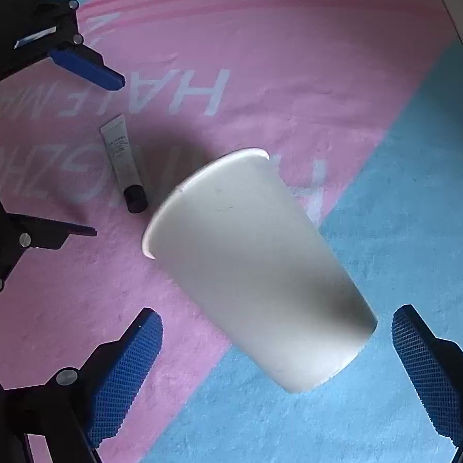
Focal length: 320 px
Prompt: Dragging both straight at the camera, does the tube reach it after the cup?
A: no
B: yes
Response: B: yes

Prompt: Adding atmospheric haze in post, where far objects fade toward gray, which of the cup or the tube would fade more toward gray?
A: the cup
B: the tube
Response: B: the tube

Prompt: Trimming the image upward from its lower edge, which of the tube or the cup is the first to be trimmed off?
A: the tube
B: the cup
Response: B: the cup

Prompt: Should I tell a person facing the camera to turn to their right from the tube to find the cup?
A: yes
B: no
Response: B: no

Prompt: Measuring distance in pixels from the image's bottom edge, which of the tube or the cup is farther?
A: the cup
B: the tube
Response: B: the tube

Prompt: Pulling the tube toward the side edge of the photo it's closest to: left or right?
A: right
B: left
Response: B: left

